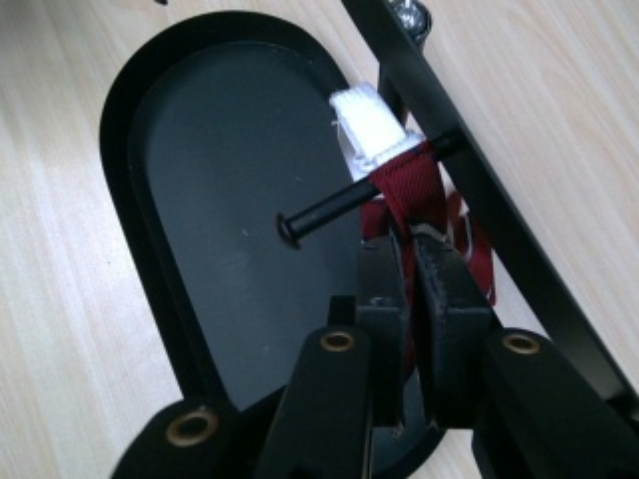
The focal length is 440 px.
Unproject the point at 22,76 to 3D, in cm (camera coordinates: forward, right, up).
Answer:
(31.8, -20.3, 11.2)

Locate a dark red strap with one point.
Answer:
(408, 190)

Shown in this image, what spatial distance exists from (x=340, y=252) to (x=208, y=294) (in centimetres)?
8.5

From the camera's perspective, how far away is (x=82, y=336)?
0.916ft

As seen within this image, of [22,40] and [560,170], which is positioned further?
[22,40]

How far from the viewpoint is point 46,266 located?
28.9 centimetres

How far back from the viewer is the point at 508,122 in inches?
11.18

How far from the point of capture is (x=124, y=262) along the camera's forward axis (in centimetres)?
28.7

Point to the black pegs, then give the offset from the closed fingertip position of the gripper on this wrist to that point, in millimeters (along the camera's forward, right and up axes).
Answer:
[332,210], offset (-15, -17, 13)

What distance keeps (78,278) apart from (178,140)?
107 millimetres

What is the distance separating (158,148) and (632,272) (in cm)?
31.8

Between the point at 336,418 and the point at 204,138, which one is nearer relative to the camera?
the point at 336,418

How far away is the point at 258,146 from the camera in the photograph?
11.42 inches

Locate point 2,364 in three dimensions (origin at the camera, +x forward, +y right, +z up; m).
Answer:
(0.279, -0.189, -0.075)

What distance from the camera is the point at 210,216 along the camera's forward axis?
0.285 metres

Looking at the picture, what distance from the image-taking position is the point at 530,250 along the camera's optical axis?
8.4 centimetres

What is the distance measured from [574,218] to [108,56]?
336mm

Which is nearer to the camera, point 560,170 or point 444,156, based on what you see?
point 444,156

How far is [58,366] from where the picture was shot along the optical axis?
27.7 centimetres
